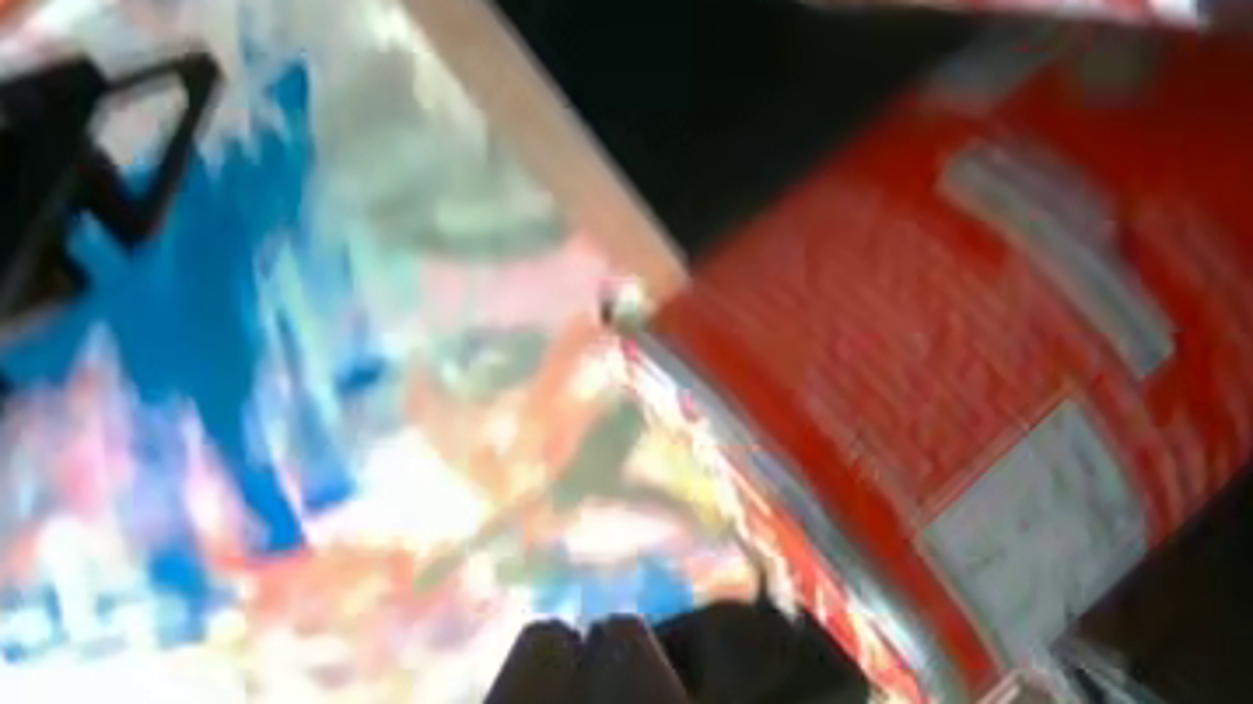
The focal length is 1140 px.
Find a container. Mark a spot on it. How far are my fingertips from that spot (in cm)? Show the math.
Where the fingertips would meet: at (568, 702), depth ≈ 9.5 cm
Container: at (988, 355), depth ≈ 13.1 cm
Forward = object depth − fingertip depth = 13.1 − 9.5 = 3.6 cm
Right of the fingertips ≈ 4.8 cm
Down from the fingertips ≈ -2.7 cm
Distance = √(forward² + right² + down²) = √(3.6² + 4.8² + (-2.7)²) = 6.6 cm
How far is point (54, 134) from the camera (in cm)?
31.1
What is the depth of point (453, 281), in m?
1.324
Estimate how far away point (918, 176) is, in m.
0.141
